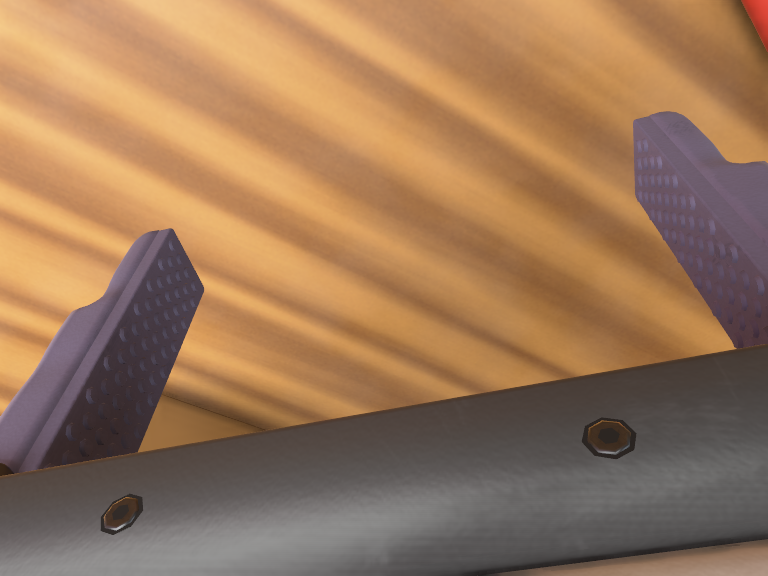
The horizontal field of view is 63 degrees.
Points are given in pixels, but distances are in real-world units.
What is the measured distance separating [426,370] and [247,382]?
9.8 centimetres

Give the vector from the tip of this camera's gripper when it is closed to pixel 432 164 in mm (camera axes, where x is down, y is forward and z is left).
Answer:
(-34, 112, -17)

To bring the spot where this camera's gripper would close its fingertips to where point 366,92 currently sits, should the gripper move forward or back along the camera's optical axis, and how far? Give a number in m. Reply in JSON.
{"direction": "forward", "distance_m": 0.093}

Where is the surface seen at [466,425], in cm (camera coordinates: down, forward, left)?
(1.4, 6.4, -0.8)

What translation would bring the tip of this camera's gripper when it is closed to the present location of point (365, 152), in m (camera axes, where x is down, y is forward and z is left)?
(-0.038, 0.108, 0.011)

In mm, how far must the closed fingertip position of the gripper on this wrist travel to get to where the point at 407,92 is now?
110

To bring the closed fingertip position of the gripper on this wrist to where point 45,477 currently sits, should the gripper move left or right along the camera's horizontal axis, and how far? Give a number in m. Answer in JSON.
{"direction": "left", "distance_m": 0.044}

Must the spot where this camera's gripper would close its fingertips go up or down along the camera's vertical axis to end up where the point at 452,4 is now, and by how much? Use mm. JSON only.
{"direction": "up", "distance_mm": 84}

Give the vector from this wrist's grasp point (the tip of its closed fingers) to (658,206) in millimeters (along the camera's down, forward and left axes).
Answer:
(1, -20, -54)

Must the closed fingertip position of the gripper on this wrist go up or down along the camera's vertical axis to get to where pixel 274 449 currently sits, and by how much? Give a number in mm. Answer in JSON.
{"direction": "down", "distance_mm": 36}

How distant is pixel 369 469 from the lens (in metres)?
0.06

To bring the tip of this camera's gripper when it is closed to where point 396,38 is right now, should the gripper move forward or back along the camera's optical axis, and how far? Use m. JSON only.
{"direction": "forward", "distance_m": 0.080}

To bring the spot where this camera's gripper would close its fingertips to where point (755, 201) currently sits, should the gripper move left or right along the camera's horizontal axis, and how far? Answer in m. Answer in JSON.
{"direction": "right", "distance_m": 0.057}

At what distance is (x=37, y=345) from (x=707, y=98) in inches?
13.18

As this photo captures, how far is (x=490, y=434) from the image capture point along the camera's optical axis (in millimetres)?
62

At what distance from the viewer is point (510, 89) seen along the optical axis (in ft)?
0.80

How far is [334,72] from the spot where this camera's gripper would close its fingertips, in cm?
11.1

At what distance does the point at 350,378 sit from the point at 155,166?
0.15 metres

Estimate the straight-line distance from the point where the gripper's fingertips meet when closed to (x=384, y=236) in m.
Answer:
0.13

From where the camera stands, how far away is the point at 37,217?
0.28m
